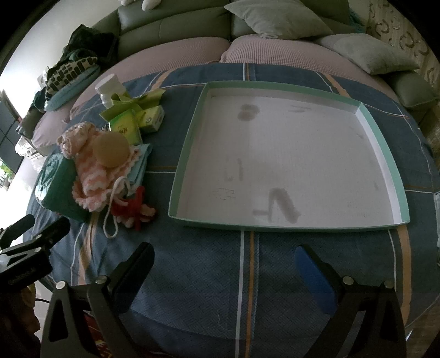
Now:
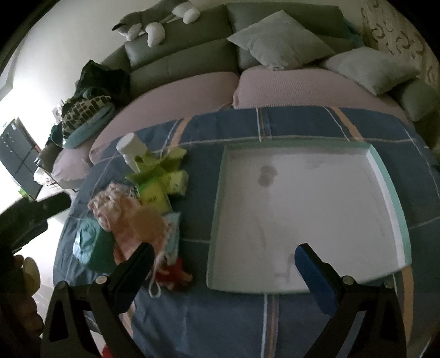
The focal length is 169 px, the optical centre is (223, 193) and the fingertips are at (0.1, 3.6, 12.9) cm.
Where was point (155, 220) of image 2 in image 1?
[121, 146]
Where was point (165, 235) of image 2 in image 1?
[129, 163]
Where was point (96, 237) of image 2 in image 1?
[58, 168]
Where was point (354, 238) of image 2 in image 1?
[342, 185]
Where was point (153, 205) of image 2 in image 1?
[122, 136]
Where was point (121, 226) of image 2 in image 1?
[85, 154]
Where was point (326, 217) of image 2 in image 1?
[312, 159]
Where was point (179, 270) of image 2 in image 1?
[140, 202]
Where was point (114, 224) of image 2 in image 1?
[76, 148]
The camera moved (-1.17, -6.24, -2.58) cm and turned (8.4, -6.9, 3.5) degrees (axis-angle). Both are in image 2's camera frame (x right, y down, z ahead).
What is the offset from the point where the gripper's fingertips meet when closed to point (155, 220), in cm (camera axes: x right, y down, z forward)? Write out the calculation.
Same point in image 1: (121, 146)
Lens distortion: too large to triangulate
Estimated depth ≈ 23.0 cm
Right of the camera ≈ -9.8 cm
Down from the camera ≈ 3.9 cm
Offset = (right, down, depth) - fingertips = (-9.8, 3.9, 23.0) - (0.1, 3.6, 12.9) = (-9.9, 0.3, 10.1) cm
Between the fingers? no
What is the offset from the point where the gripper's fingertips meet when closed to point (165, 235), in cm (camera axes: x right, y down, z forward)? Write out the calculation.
Same point in image 1: (129, 163)
Lens distortion: too large to triangulate
Estimated depth ≈ 23.1 cm
Right of the camera ≈ -8.4 cm
Down from the camera ≈ 6.0 cm
Offset = (right, down, depth) - fingertips = (-8.4, 6.0, 23.1) - (0.1, 3.6, 12.9) = (-8.5, 2.4, 10.2) cm
Between the fingers? no
